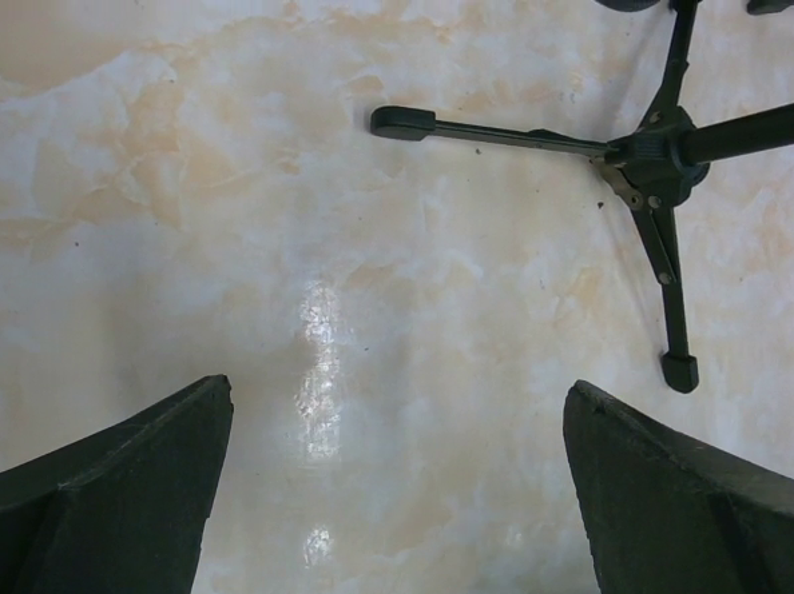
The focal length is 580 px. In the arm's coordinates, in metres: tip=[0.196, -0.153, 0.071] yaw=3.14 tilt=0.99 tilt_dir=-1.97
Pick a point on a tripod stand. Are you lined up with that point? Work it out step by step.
Tripod stand: pixel (651, 163)
Spot straight below the gripper: (302, 376)
Offset right in the picture ≈ 0.136 m
Offset up in the picture ≈ 0.085 m
Picture right, in the arm's axes = (cos(yaw), sin(yaw)) = (cos(3.14), sin(3.14)) = (-1.000, 0.002)
Picture up, in the arm's axes = (-sin(yaw), cos(yaw)) = (-0.002, -1.000)
Move = offset right · picture right + offset up · picture up = 0.136 · (-1.000, 0.002) + 0.085 · (-0.002, -1.000) = (-0.136, -0.085) m
Goal = tip + move = (0.196, -0.153) + (-0.136, -0.085) = (0.060, -0.238) m
Distance to move = √((-0.136)² + (-0.085)²) = 0.160 m
Lined up (within 0.02 m)? 0.160 ≥ 0.02, so no
